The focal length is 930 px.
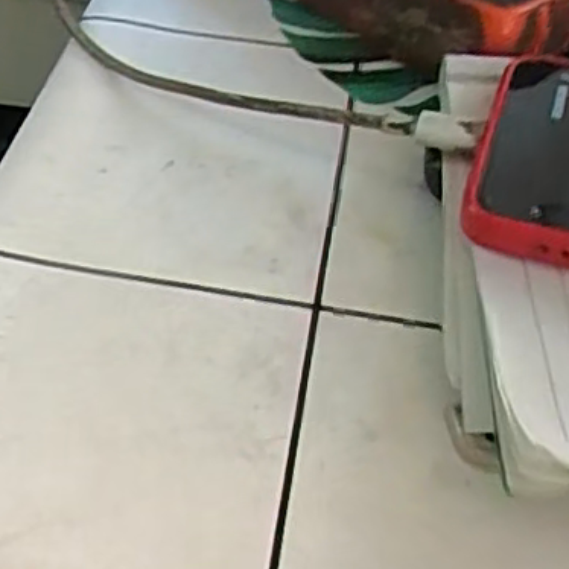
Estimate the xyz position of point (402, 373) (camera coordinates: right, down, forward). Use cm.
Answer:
(2.9, 2.2, 23.8)

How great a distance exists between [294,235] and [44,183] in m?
0.08

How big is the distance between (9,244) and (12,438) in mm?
64

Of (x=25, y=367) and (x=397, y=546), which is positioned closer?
(x=397, y=546)

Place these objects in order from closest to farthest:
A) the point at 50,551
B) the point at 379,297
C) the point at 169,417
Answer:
the point at 50,551
the point at 169,417
the point at 379,297

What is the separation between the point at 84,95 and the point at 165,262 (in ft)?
0.26

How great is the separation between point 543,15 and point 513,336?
0.13m

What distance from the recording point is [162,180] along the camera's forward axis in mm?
281

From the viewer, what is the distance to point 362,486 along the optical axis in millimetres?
217

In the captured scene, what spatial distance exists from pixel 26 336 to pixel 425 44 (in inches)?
6.38

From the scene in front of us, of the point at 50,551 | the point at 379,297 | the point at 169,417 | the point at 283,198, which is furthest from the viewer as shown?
the point at 283,198

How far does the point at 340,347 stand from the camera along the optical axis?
0.799ft

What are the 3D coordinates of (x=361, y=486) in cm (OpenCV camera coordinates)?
(1.7, 4.6, 21.7)

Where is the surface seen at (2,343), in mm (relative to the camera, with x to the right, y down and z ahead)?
(-72, 15, 234)

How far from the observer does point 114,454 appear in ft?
0.71

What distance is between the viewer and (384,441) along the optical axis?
0.737 feet

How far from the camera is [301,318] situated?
24.8 centimetres

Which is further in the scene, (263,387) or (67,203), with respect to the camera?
(67,203)

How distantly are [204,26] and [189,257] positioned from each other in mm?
118

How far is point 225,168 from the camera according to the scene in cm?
28.8

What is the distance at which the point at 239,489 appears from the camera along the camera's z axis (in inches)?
8.37

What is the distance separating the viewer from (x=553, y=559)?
207 mm

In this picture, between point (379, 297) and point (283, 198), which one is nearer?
point (379, 297)
